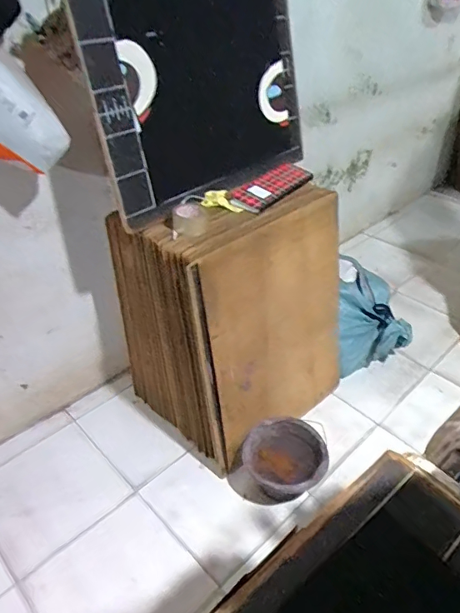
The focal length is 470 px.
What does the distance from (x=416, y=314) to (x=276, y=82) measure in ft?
4.334

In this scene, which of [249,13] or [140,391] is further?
[140,391]

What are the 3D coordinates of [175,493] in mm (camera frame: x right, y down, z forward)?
(-181, 621, 1568)

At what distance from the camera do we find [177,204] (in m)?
1.322

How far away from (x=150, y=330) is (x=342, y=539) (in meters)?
0.993

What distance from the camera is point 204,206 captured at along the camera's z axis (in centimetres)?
134.9

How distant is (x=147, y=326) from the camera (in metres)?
1.506

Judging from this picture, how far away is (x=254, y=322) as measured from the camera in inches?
55.19

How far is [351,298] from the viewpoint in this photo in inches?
75.39

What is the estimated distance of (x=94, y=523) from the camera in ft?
4.846

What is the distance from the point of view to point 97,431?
174.1 cm

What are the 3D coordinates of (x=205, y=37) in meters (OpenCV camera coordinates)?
(-0.069, -0.753, 1.324)

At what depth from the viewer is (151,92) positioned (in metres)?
1.201

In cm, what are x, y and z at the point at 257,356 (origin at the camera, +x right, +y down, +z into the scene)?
(8.7, 15.5, 147.4)

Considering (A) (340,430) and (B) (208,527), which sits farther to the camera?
(A) (340,430)

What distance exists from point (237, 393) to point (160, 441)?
0.425 m

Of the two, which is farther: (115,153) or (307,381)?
(307,381)

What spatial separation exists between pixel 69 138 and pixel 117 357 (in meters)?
0.966

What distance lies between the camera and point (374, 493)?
70.5cm

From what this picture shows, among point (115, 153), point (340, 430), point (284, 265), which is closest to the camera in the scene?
point (115, 153)

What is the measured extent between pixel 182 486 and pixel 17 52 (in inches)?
52.12

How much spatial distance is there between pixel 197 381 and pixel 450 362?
45.15 inches

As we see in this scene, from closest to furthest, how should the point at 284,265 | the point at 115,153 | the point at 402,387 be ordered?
the point at 115,153
the point at 284,265
the point at 402,387
